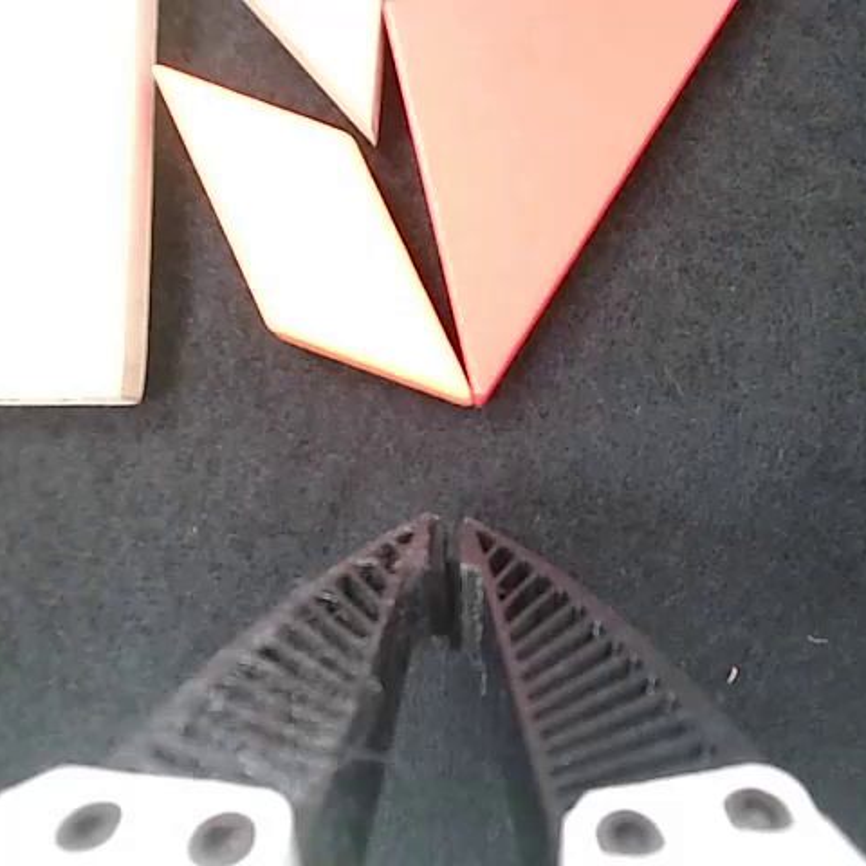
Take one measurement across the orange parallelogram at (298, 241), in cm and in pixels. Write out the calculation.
Actual span ≈ 2.5 cm
Edges: (241, 268), (383, 202)
Apparent span = √((383 - 241)² + (268 - 202)²) = 157 px
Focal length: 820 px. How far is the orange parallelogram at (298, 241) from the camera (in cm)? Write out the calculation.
Depth = focal length · actual span / apparent span = 820 · 2.5 / 157 = 13.1 cm
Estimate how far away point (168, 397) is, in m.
0.143
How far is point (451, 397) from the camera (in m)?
0.129
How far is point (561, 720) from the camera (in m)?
0.090
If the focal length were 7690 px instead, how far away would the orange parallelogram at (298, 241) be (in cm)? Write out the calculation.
Depth = focal length · actual span / apparent span = 7690 · 2.5 / 157 = 122.5 cm
